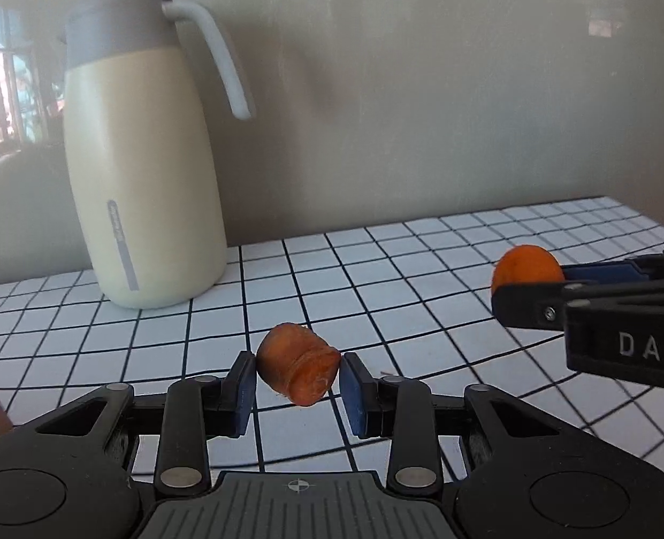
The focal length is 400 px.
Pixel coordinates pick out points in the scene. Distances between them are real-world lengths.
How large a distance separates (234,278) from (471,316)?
0.709 feet

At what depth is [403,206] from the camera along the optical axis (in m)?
0.501

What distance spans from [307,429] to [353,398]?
12.1 cm

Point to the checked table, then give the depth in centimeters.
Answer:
[433, 271], 37.0 centimeters

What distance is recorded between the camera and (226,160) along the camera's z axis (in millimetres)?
427

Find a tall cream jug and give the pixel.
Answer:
(144, 164)

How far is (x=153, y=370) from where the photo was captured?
26.3 cm

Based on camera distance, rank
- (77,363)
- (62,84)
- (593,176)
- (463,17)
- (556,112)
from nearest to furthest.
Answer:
(77,363) → (62,84) → (463,17) → (556,112) → (593,176)

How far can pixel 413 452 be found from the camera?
0.071 metres

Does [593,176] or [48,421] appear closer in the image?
[48,421]

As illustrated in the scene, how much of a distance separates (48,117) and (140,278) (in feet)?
0.815

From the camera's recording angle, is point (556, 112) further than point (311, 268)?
Yes

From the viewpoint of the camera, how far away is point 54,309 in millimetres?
328

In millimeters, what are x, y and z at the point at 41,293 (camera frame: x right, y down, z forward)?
(-317, 27, 355)

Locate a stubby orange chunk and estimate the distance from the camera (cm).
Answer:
[298, 370], 14.0 cm

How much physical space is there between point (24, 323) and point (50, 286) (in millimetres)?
73

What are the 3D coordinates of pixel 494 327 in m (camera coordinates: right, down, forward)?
(0.126, 0.045, 0.291)

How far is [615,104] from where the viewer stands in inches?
19.97

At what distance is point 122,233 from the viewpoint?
0.288 meters

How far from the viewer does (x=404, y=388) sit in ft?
0.326
